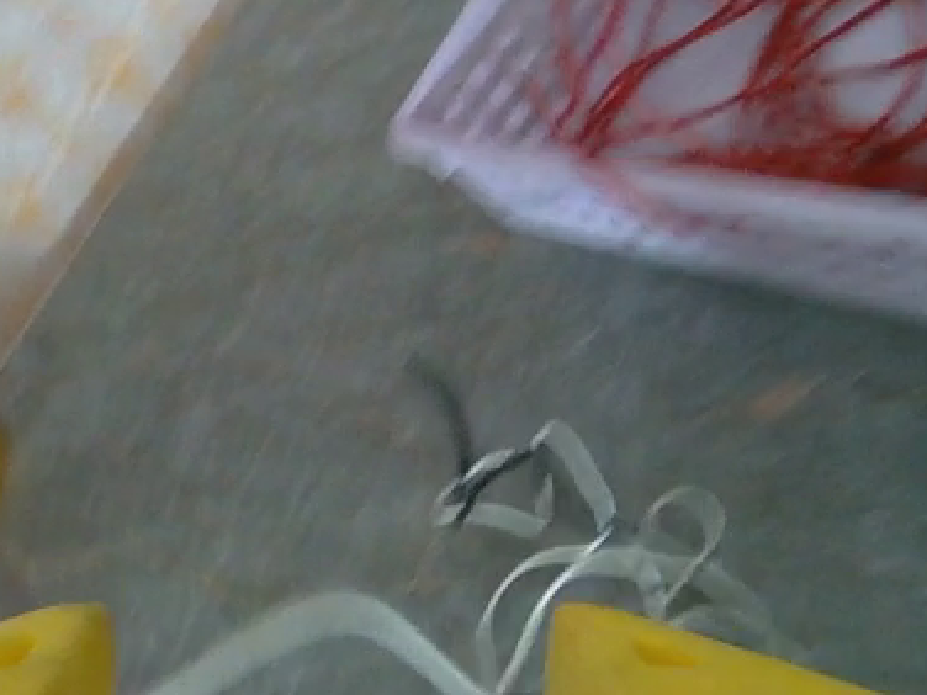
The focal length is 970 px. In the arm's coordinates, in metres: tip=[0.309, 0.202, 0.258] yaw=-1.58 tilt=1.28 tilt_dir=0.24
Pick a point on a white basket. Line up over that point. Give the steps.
White basket: pixel (829, 232)
Spot straight below the gripper: below the picture
Offset right in the picture ≈ 0.051 m
Offset up in the picture ≈ 0.150 m
Picture right, in the arm's axes = (cos(yaw), sin(yaw)) = (cos(-1.58), sin(-1.58)) = (-0.009, -1.000)
Picture up, in the arm's axes = (-sin(yaw), cos(yaw)) = (1.000, -0.009)
Move = offset right * picture right + offset up * picture up = 0.051 * (-0.009, -1.000) + 0.150 * (1.000, -0.009) = (0.150, -0.052) m
Goal = tip + move = (0.309, 0.202) + (0.150, -0.052) = (0.459, 0.150) m
Length of the move = sqrt(0.150^2 + (-0.052)^2) = 0.159 m
Already lined up (within 0.02 m)? 0.159 >= 0.02, so no
